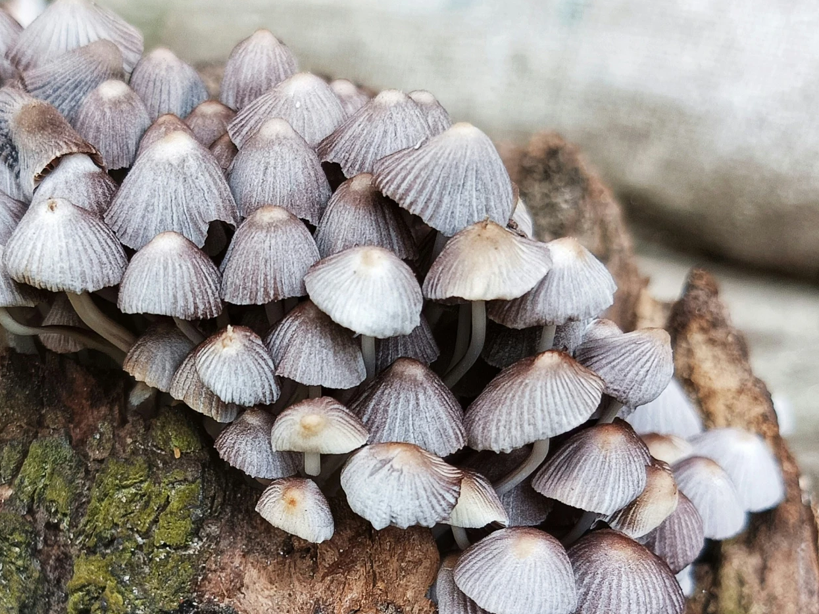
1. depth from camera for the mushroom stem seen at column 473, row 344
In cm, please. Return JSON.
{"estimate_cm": 13.4}
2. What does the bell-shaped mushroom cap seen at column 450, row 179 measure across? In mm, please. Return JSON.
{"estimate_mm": 12}
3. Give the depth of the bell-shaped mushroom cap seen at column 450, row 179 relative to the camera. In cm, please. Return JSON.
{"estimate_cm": 12.6}
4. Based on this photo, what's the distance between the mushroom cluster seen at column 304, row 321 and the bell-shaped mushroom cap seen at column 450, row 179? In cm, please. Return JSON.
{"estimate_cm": 1.7}
